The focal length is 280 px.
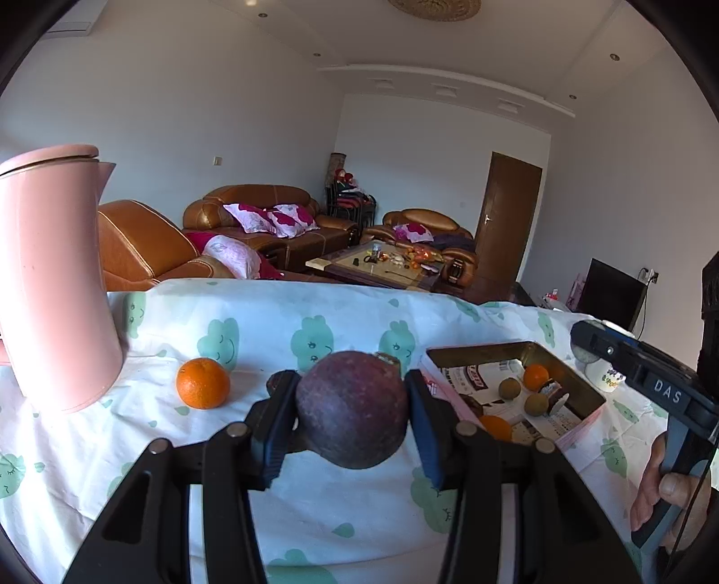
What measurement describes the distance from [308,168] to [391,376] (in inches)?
167.76

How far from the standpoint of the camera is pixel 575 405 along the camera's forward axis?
24.3 cm

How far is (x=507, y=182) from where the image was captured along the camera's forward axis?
357.0 cm

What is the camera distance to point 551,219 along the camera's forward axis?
3055mm

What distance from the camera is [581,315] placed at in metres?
0.449

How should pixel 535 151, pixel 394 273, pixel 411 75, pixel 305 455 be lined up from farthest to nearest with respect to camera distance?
pixel 535 151 > pixel 411 75 > pixel 394 273 > pixel 305 455

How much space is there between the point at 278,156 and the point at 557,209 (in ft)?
12.658

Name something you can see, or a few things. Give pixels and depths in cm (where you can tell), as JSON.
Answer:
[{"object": "open pink box", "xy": [580, 420]}, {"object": "tall pink kettle", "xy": [52, 279]}, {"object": "orange", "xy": [203, 383], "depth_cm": 18.9}, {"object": "cloud-print tablecloth", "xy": [315, 508], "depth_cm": 14.1}]

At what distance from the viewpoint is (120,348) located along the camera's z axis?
215mm

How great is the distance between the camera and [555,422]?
231mm

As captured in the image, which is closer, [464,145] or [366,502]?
[366,502]

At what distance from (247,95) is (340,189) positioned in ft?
6.960

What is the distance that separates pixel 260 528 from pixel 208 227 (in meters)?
2.390

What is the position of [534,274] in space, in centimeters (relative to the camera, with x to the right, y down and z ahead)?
(275.7, -48.9, 346.9)

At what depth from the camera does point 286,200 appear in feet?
10.124

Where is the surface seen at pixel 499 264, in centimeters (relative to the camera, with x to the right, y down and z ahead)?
(244.1, -70.6, 404.5)

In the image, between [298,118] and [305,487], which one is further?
[298,118]

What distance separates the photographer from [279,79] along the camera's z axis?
2415mm
